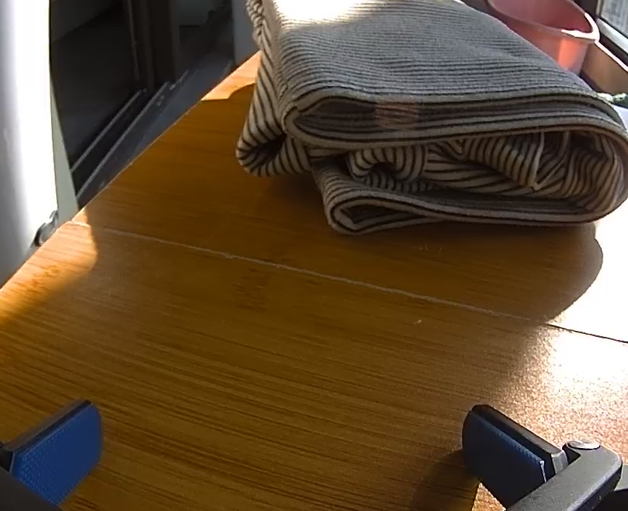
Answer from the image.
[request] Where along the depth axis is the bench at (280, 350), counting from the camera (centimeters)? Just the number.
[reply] 17.8
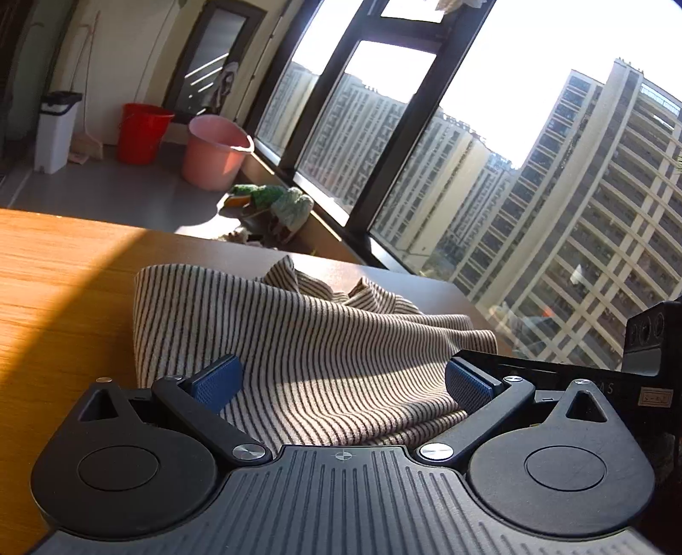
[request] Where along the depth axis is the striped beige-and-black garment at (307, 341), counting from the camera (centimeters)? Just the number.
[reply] 16.6
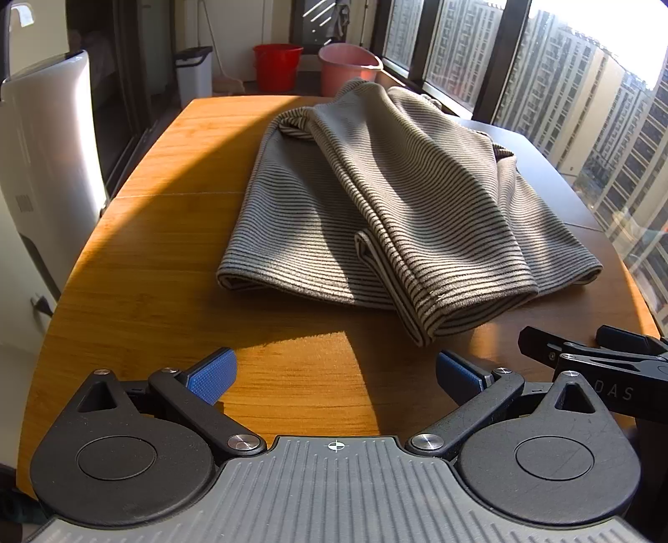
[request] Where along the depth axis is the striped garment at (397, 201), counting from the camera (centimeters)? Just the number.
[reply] 21.1
